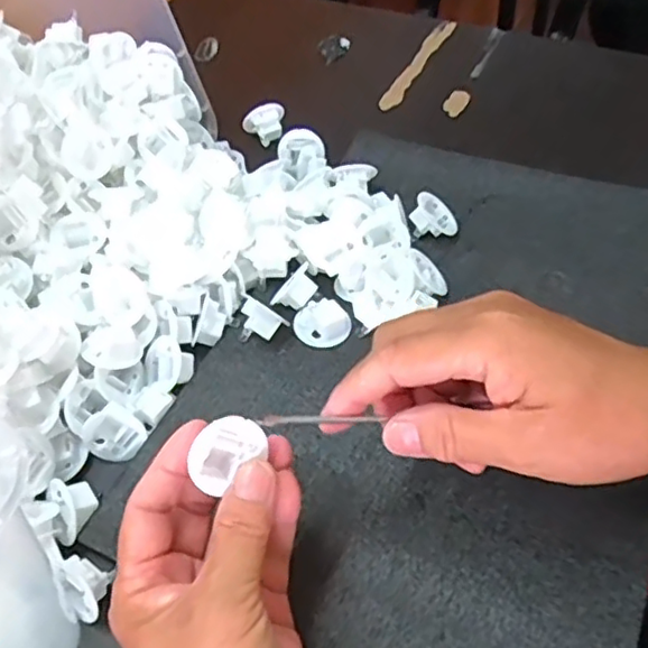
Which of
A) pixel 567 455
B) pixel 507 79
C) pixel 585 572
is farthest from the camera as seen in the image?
pixel 507 79

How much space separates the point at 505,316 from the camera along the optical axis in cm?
25.3

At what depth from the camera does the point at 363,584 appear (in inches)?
12.29

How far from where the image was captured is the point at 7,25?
1.602 ft

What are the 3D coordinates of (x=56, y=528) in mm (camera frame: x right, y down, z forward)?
(-133, 101, 341)

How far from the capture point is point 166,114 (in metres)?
0.46

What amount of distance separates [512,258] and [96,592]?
300 mm

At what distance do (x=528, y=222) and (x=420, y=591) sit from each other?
246mm

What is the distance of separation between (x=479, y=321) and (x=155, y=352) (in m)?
0.21

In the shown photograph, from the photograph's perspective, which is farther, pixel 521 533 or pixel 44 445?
pixel 44 445

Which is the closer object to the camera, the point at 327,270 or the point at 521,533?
the point at 521,533

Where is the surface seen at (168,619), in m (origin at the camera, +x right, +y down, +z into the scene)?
(-0.057, 0.108, 0.252)

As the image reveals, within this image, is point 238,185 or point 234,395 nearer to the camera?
point 234,395

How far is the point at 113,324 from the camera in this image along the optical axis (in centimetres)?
39.2

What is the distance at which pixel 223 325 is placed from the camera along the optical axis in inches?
15.97

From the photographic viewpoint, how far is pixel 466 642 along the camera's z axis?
29.2 cm

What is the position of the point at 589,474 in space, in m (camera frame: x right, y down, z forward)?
(0.095, 0.054, 0.247)

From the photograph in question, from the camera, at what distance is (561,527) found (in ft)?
1.04

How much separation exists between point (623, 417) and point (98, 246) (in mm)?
307

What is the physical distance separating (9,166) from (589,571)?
377 millimetres

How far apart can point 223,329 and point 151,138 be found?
151mm

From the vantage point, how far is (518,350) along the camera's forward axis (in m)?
0.25

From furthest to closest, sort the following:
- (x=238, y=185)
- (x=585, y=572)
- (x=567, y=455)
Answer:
(x=238, y=185), (x=585, y=572), (x=567, y=455)
